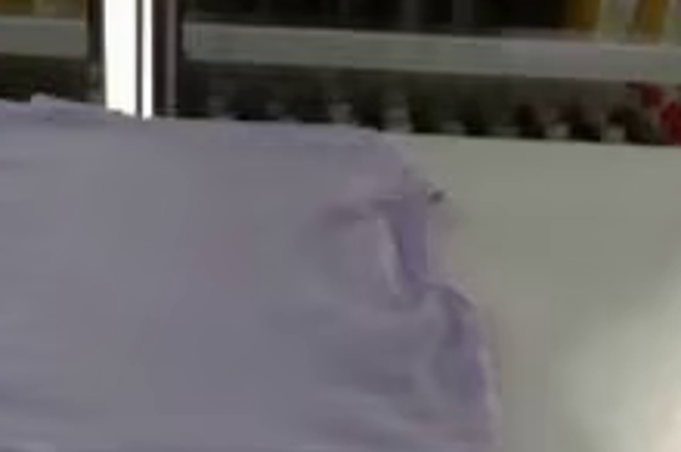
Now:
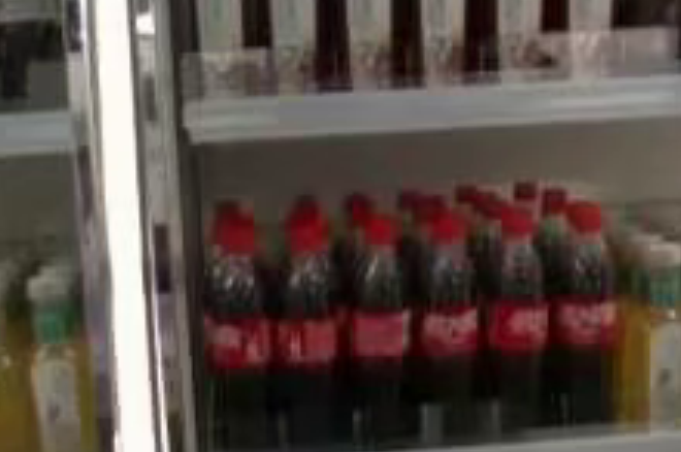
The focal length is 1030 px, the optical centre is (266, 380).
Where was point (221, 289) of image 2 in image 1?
out of view
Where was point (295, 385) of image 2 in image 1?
out of view
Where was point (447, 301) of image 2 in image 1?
out of view
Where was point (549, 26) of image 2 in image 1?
out of view
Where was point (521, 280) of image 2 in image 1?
out of view
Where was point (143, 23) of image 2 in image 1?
out of view
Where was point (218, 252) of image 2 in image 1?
out of view
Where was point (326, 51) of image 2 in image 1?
out of view
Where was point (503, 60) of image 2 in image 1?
out of view
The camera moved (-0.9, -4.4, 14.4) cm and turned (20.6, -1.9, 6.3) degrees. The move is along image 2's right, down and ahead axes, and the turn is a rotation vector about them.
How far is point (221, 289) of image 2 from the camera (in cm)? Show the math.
Same point in image 1: out of view, so can't triangulate
Estimated depth ~ 100.4 cm
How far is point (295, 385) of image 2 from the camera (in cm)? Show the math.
Same point in image 1: out of view, so can't triangulate
Estimated depth ~ 103.2 cm
